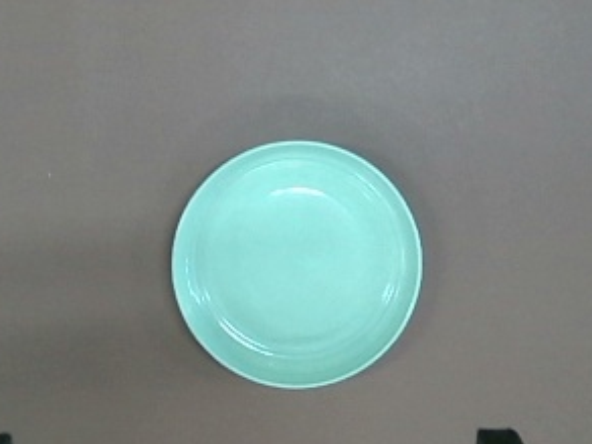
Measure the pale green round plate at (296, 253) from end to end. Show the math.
True span ≈ 19.8 cm
Opposite edges: (172, 264), (421, 264)
Span in pixels = 421 - 172 = 249 px
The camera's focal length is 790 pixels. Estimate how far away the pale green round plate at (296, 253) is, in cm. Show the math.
Distance = focal length · true span / span in pixels = 790 · 19.8 / 249 = 62.8 cm
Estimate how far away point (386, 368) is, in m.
0.650
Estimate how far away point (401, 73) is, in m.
0.641
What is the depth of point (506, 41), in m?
0.641
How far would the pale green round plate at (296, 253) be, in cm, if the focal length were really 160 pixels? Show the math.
Distance = focal length · true span / span in pixels = 160 · 19.8 / 249 = 12.7 cm
